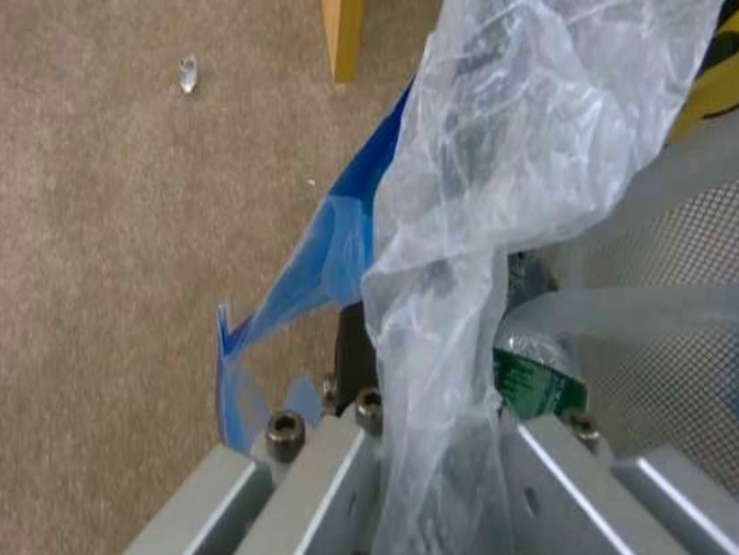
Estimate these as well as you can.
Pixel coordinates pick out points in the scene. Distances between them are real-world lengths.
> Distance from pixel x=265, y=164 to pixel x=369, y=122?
~5.2 in.
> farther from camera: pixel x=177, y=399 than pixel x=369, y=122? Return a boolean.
False
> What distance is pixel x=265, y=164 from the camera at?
~19.4 in.
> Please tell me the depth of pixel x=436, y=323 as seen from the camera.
~4.0 in.
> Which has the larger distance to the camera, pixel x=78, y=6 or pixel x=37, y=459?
Pixel x=78, y=6.
